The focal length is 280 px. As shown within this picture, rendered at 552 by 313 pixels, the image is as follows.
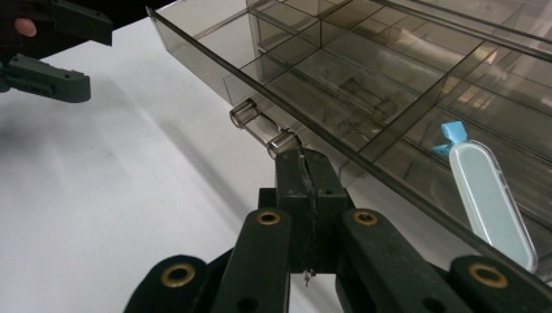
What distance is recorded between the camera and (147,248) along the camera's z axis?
0.176 m

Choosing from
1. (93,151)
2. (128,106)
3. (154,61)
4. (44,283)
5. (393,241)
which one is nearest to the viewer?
(393,241)

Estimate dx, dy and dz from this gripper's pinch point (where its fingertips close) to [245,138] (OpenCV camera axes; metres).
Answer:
(-0.032, -0.023, 0.111)

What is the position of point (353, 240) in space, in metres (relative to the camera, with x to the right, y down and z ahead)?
(0.018, 0.019, 0.064)

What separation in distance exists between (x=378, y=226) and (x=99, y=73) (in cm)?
33.1

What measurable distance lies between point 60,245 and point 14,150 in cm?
11.8

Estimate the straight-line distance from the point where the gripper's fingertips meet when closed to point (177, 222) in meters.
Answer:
0.108

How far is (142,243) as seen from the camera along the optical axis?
0.586 ft

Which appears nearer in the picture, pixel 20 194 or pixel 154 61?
pixel 20 194

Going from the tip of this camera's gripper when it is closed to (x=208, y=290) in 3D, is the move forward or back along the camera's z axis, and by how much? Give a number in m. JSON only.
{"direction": "back", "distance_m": 0.057}

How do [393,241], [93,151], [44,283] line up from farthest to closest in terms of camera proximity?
[93,151]
[44,283]
[393,241]

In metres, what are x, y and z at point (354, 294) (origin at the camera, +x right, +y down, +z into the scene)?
(0.019, 0.033, 0.068)

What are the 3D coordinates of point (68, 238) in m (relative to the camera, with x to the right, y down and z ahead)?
(-0.137, 0.053, 0.186)

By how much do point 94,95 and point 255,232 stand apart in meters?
0.284

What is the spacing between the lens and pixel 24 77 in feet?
0.559

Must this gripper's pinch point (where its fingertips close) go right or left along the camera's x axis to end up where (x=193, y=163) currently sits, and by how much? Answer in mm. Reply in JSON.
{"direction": "left", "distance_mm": 70}

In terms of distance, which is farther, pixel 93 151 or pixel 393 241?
pixel 93 151

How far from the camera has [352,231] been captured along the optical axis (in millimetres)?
66

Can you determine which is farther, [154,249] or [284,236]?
[154,249]

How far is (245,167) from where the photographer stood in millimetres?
206

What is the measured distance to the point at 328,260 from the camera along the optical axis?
0.080m

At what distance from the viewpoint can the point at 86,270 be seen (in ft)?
0.562

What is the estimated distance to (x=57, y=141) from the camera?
242 millimetres

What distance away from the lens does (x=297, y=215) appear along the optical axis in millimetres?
79

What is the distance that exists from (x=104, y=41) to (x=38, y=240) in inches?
6.19

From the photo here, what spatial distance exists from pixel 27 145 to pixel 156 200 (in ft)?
0.475
